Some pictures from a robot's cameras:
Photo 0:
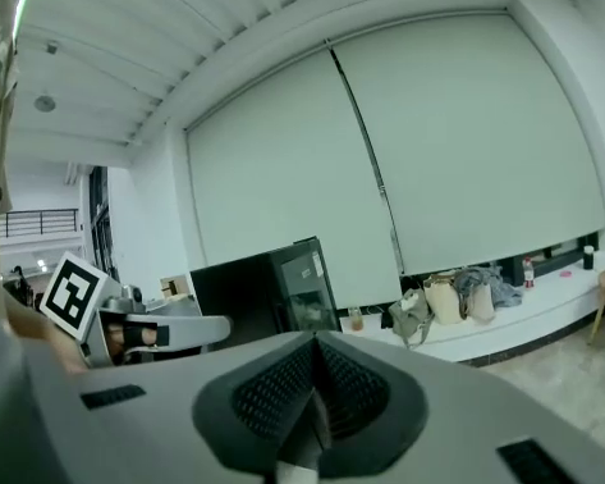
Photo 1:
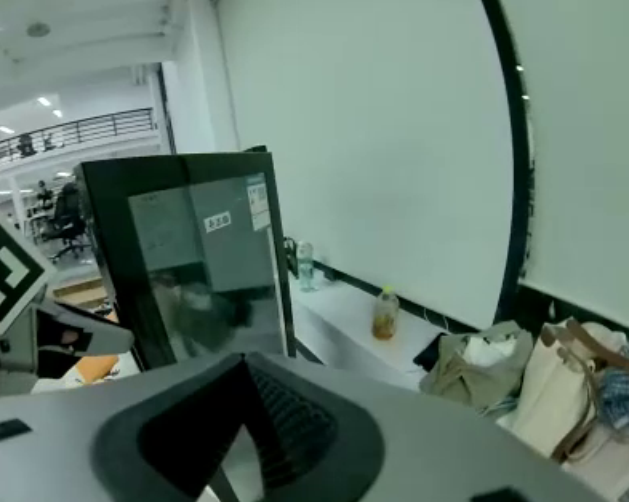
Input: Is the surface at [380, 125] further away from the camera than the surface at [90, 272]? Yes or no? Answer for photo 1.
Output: No
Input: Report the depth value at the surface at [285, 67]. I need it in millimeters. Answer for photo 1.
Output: Approximately 1051 mm.
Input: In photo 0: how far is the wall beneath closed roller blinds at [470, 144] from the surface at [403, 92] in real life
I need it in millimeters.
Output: Close to 568 mm.
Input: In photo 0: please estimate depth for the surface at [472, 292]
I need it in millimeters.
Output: Around 826 mm.
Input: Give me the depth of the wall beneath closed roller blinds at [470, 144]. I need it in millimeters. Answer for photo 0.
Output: The wall beneath closed roller blinds at [470, 144] sits about 892 mm away.
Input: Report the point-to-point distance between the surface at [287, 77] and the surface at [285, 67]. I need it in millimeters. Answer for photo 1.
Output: 53 mm
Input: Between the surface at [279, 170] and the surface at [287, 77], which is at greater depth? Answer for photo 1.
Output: My answer is the surface at [279, 170].
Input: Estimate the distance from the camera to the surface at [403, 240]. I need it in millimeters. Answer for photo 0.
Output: Around 1183 mm.
